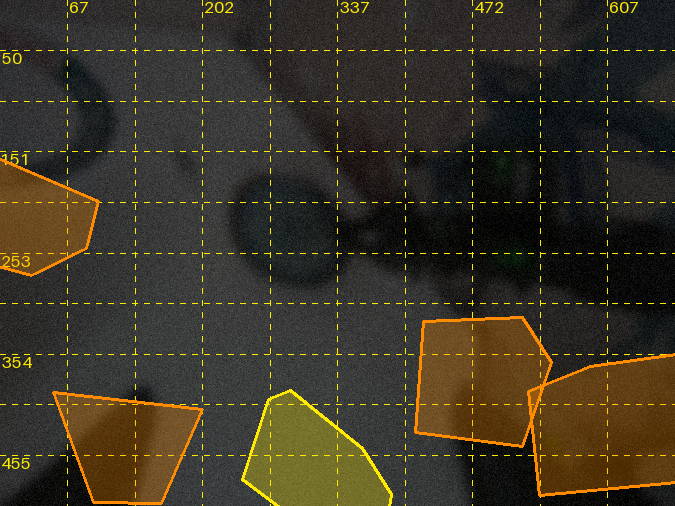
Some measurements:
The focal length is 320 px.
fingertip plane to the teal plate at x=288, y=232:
0.30m.
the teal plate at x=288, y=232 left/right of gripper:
Left.
